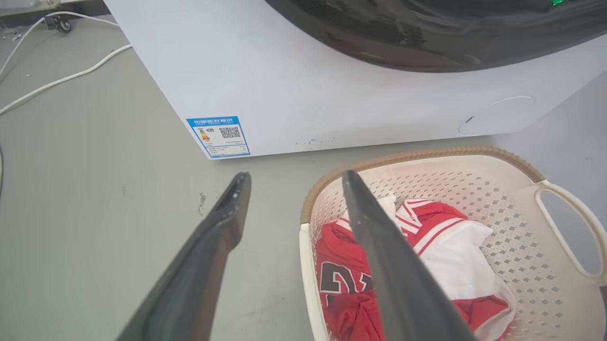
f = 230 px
### From where this photo was taken, how far away is the spot at pixel column 316, row 312?
From where the picture was taken, the spot at pixel column 316, row 312 is about 7.7 inches away.

### From where this photo was taken, how far away is the spot at pixel column 367, row 291?
From where the picture was taken, the spot at pixel column 367, row 291 is about 12.0 inches away.

### From where this photo was taken, how far away is the spot at pixel column 313, row 287?
From where the picture was taken, the spot at pixel column 313, row 287 is about 8.0 inches away.

### Estimate the true distance between the spot at pixel column 367, row 291 and the spot at pixel column 316, row 312.
In the real scene, the spot at pixel column 367, row 291 and the spot at pixel column 316, row 312 are separated by 5.4 inches, point to point.

